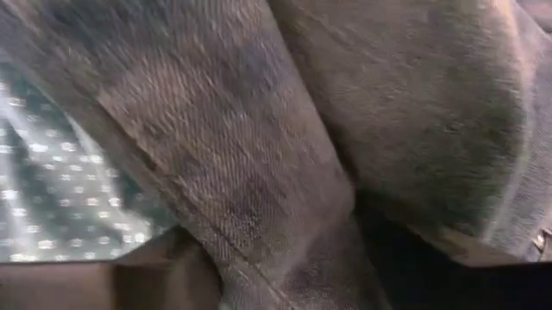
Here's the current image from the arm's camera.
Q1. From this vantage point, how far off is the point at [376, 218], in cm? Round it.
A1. about 9 cm

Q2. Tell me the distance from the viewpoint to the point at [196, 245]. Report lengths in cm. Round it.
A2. about 7 cm

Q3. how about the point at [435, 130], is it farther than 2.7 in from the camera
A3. yes

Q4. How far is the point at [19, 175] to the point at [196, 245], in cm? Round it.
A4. about 9 cm

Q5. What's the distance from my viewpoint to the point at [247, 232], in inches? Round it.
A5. about 3 in

